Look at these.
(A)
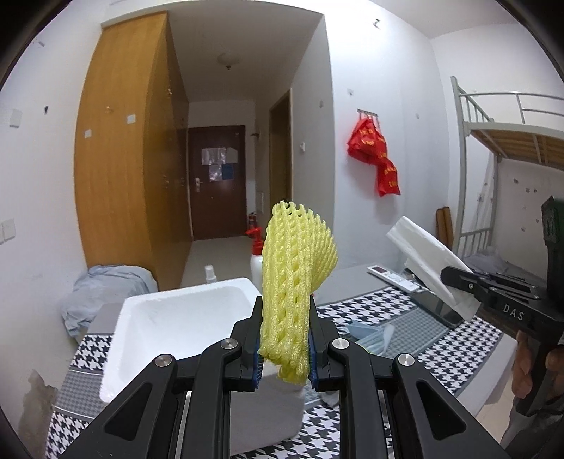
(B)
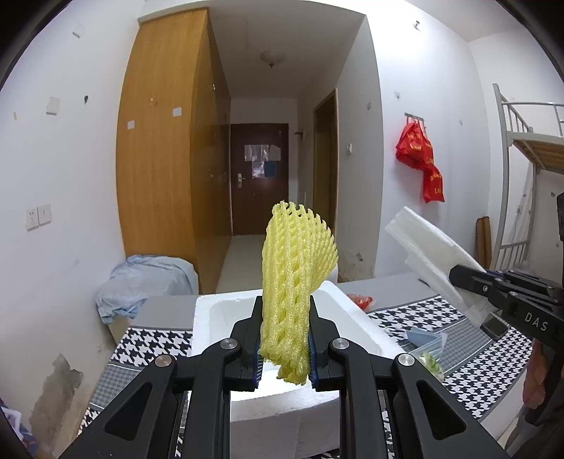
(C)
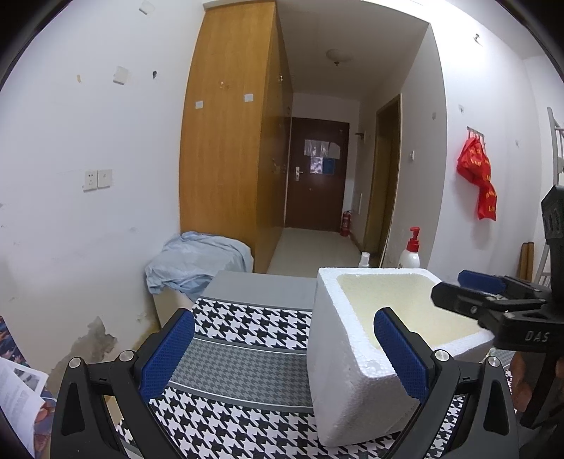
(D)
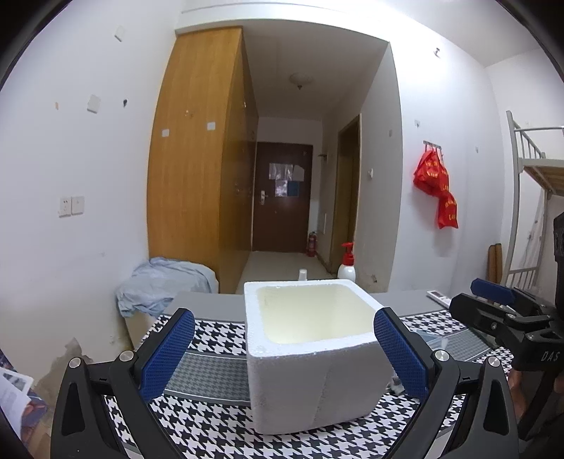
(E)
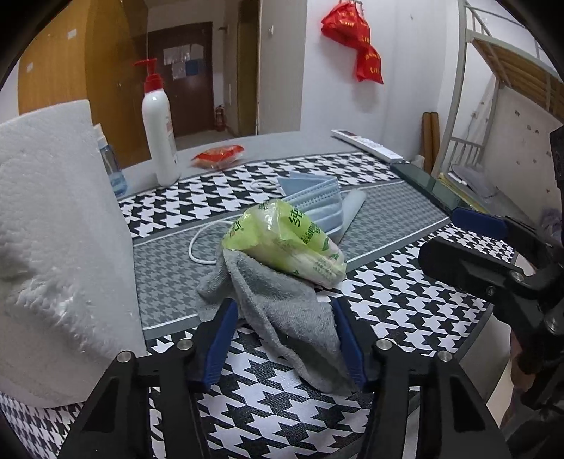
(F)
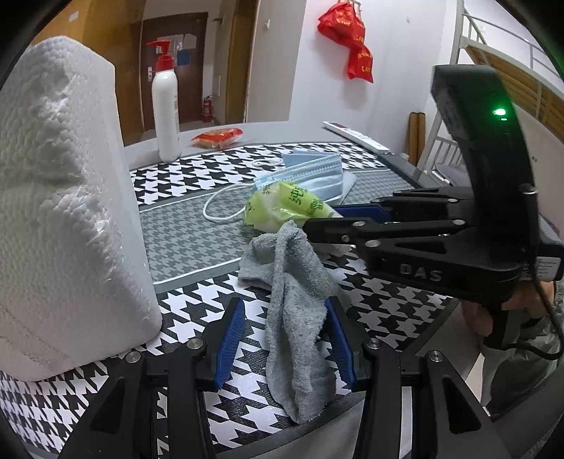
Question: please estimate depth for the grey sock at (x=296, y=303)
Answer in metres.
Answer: 0.12

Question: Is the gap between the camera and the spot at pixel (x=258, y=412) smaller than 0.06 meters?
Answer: No.

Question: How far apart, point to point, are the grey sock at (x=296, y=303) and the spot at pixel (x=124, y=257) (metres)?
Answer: 0.09

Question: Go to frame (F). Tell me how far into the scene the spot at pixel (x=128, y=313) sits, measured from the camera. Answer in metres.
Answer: 0.09

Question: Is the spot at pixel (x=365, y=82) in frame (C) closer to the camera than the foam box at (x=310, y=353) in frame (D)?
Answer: No.

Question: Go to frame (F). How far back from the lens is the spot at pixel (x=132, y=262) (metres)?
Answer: 0.10

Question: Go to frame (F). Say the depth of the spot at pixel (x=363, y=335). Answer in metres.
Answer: 0.08

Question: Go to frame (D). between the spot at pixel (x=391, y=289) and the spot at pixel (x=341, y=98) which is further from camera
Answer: spot at pixel (x=341, y=98)

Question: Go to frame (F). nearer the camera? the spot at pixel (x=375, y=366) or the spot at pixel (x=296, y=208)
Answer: spot at pixel (x=375, y=366)

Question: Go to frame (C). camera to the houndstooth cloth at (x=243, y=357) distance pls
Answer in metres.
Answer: 0.31

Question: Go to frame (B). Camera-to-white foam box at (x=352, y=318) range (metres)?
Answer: 0.21

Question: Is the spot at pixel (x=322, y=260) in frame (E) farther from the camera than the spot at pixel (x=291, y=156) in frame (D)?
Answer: No.

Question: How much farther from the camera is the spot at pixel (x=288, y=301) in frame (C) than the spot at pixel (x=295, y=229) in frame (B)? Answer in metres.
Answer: 0.36

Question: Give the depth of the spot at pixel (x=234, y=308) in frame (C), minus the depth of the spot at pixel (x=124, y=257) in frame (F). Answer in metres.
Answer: 0.36

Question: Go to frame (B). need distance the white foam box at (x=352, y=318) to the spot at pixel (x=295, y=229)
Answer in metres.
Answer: 0.14

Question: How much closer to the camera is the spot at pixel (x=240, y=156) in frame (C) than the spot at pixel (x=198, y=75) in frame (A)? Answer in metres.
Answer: 0.78

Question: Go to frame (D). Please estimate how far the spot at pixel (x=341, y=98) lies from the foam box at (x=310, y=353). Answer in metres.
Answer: 3.29

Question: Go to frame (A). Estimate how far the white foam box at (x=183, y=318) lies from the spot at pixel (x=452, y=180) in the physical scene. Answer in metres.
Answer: 2.69

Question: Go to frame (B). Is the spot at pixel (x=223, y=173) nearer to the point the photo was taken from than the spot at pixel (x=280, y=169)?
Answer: Yes.

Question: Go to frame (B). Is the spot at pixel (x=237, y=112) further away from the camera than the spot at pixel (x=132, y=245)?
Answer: Yes.

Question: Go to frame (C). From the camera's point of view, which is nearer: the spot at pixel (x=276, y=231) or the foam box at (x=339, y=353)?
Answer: foam box at (x=339, y=353)

